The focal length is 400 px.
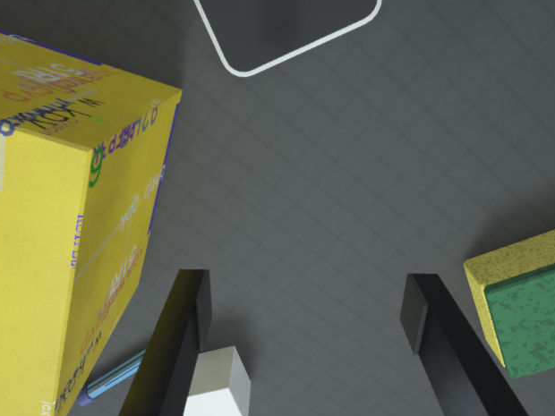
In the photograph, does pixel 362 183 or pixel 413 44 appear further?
pixel 362 183

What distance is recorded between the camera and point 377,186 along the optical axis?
0.648 feet

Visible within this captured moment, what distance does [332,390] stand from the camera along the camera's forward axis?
0.26 metres

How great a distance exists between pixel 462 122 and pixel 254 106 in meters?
0.10

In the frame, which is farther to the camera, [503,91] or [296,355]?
[296,355]

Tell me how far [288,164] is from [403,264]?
0.274 feet

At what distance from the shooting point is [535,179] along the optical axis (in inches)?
7.70

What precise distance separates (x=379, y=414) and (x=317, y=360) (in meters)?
0.06

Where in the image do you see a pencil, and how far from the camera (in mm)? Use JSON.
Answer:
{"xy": [109, 380], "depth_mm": 239}

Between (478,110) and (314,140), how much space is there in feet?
0.24

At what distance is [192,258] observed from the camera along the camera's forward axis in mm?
215

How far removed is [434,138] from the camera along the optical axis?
0.19 meters

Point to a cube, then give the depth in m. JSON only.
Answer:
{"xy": [218, 387], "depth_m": 0.214}

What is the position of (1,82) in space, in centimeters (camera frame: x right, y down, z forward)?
(-7.7, -3.5, 11.2)

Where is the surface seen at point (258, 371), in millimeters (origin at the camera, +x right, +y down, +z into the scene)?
(-12, 101, 248)

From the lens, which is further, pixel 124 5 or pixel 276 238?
pixel 276 238

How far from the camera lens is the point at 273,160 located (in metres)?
0.19

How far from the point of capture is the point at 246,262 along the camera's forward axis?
216mm

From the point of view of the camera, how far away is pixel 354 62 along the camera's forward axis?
0.570ft
